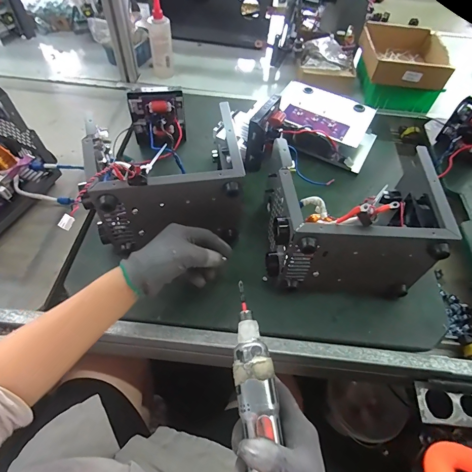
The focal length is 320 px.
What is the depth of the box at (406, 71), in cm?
80.4
